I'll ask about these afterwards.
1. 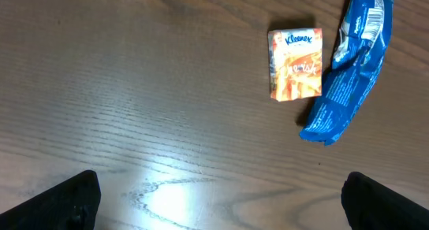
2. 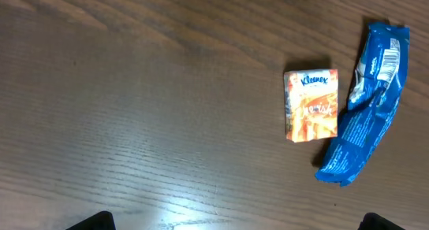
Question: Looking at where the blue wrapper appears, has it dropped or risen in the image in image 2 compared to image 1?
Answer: dropped

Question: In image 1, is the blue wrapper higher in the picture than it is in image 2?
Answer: yes

